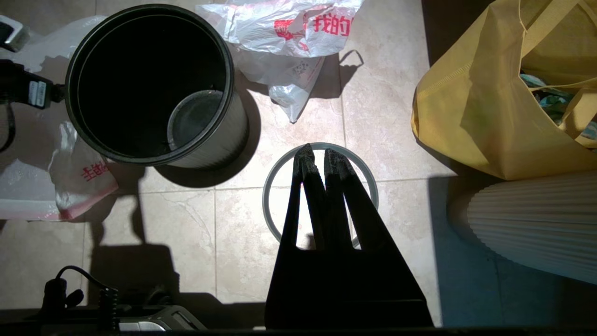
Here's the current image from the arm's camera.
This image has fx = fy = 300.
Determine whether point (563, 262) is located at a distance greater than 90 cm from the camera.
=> no
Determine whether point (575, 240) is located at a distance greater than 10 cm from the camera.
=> yes
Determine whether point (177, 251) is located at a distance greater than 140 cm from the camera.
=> no
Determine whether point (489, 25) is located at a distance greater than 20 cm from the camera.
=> yes
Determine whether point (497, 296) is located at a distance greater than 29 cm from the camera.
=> yes
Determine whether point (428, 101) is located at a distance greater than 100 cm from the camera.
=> no
